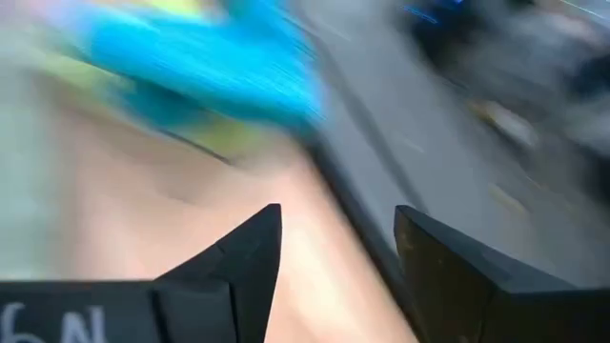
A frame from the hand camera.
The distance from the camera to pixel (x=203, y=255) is 7 cm.
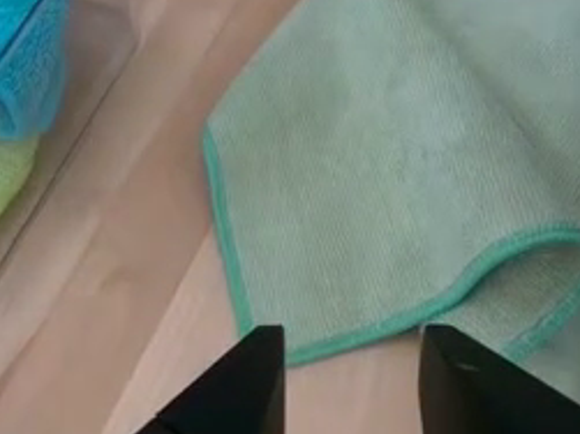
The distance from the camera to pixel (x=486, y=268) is 27 cm.
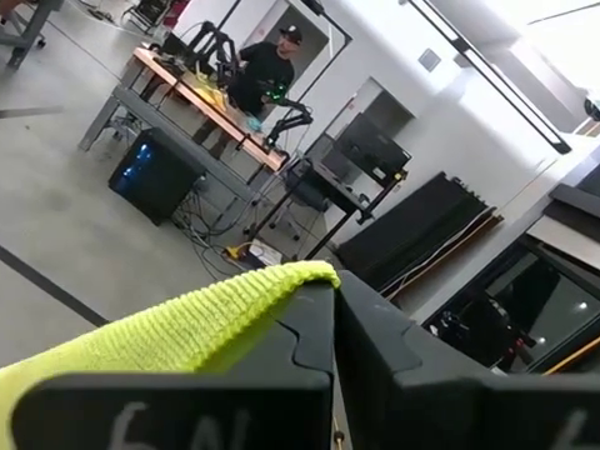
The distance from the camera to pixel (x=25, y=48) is 308 cm.
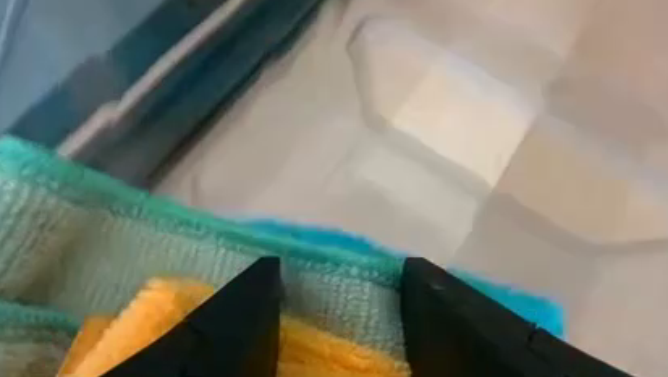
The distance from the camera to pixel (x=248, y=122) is 20 cm.
